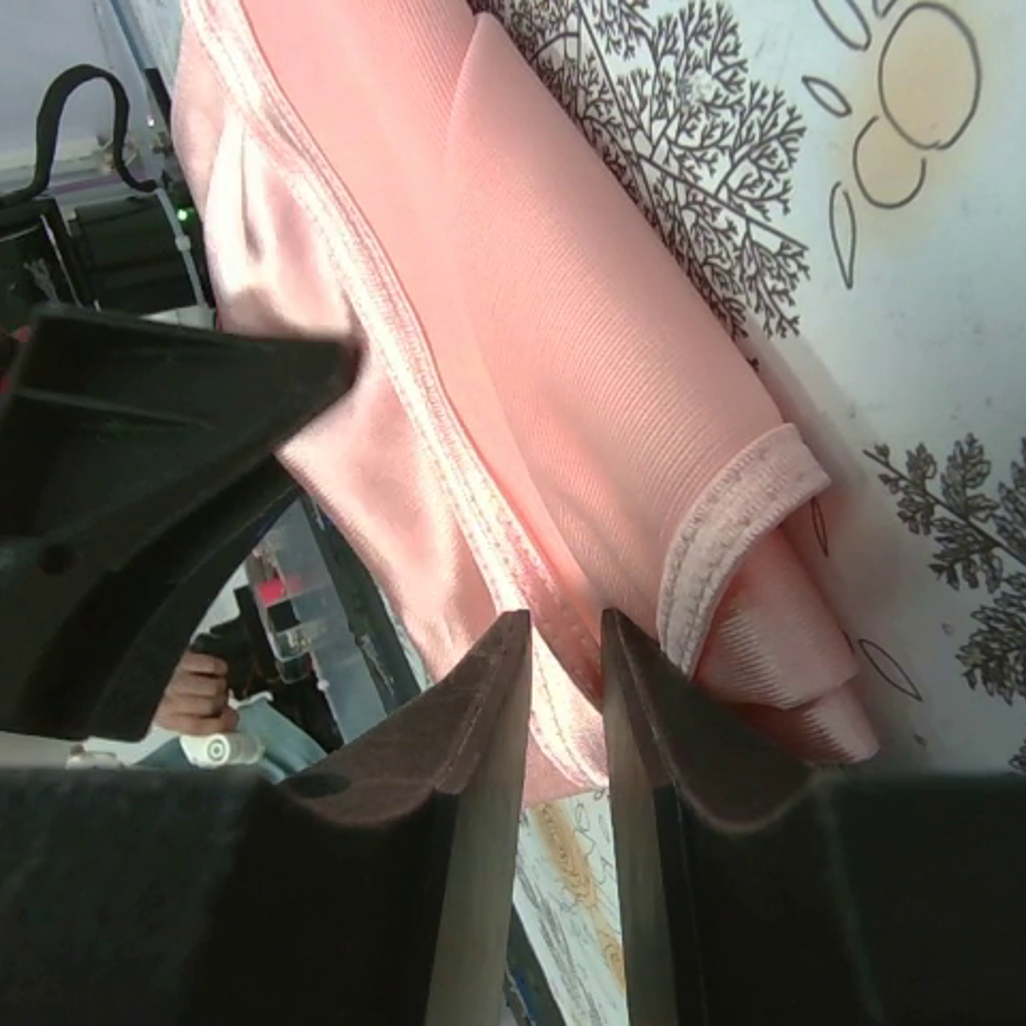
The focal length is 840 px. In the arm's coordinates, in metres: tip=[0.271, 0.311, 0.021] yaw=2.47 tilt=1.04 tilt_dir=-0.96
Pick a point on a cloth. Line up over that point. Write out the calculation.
Cloth: at (554, 443)
Going straight down, the gripper lands at: (589, 621)
Gap right in the image ≈ -0.002 m
Gap up in the image ≈ 0.038 m
Image right, in the arm's axes = (cos(yaw), sin(yaw)) = (cos(2.47), sin(2.47)) = (-0.783, 0.622)
Image up, in the arm's axes = (-sin(yaw), cos(yaw)) = (-0.622, -0.783)
Move = gap right × image right + gap up × image up = -0.002 × (-0.783, 0.622) + 0.038 × (-0.622, -0.783) = (-0.022, -0.031) m
New position = tip + move = (0.271, 0.311) + (-0.022, -0.031) = (0.249, 0.280) m
Length of the move = √((-0.022)² + (-0.031)²) = 0.038 m
Lined up before the move (within 0.02 m)? 0.038 ≥ 0.02, so no
